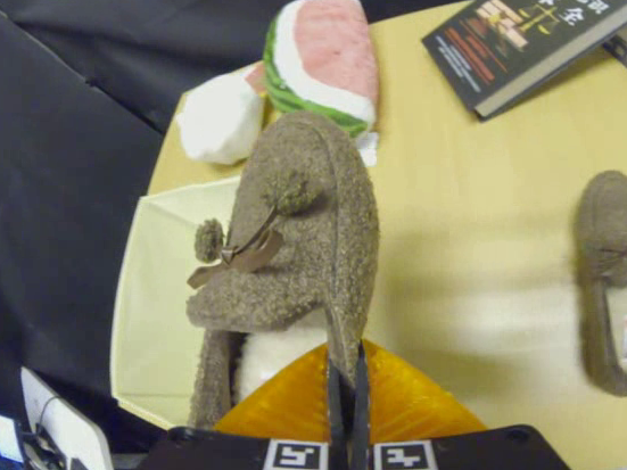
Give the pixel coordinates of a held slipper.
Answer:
(287, 245)

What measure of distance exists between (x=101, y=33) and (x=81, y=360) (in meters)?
1.061

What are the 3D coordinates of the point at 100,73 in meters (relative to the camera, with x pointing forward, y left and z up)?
(0.806, 0.622, 0.480)

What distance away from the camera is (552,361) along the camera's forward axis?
26.4cm

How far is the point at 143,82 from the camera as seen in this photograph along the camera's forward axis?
850 millimetres

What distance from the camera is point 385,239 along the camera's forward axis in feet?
1.336

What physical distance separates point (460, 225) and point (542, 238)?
0.090 metres

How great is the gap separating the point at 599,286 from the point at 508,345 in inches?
4.29

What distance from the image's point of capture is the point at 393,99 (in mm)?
480

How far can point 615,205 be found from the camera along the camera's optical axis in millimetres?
230

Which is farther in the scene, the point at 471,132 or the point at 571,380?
the point at 471,132

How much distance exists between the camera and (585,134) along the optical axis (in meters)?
0.322

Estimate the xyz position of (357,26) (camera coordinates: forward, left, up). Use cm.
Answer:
(45.4, -5.8, 34.8)

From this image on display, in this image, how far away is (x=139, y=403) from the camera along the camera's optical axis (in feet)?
1.057

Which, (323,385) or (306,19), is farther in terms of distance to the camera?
(306,19)

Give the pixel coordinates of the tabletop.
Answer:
[509, 222]

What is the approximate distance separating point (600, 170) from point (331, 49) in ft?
1.202

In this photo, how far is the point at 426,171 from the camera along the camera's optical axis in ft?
1.365
